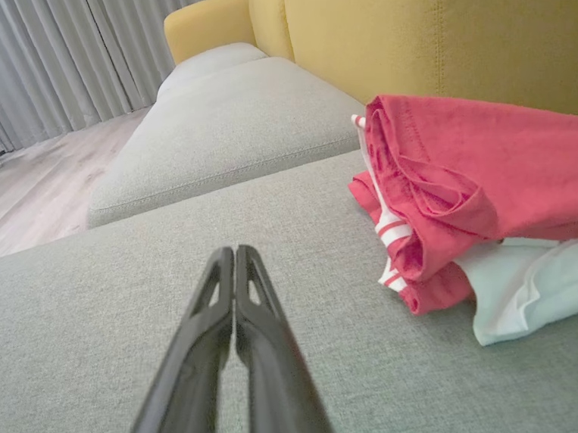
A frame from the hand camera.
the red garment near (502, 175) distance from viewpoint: 8.2 in
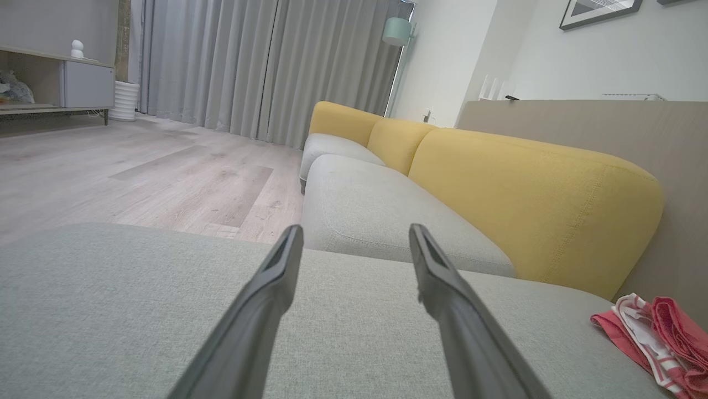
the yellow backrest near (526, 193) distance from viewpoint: 32.0 in
